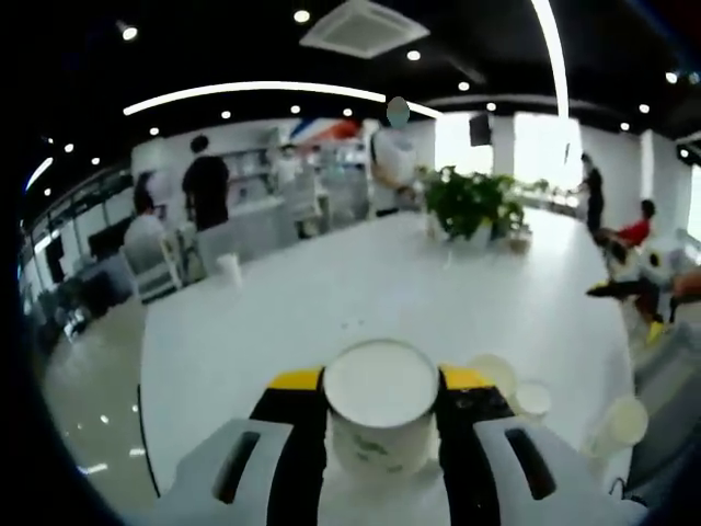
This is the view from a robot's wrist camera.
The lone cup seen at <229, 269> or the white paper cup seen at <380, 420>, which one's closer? the white paper cup
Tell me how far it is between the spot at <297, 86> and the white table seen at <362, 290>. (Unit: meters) approximately 3.570 m
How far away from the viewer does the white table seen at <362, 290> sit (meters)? approximately 0.590 m
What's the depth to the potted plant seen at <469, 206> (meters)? approximately 0.686 m
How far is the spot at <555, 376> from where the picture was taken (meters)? approximately 0.274 m
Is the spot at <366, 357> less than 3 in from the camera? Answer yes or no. no
